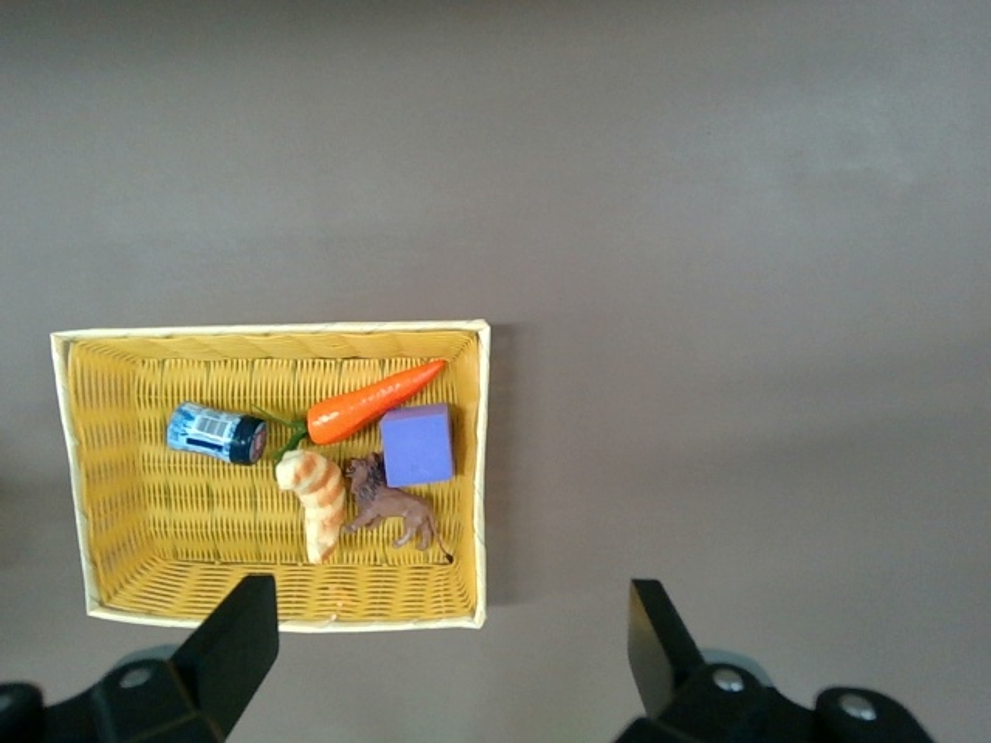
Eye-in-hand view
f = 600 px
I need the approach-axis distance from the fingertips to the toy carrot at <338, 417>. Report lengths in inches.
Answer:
16 inches
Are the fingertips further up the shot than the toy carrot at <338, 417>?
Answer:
no
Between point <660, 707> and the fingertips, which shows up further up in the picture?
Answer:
the fingertips
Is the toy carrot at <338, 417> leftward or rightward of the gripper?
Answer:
left
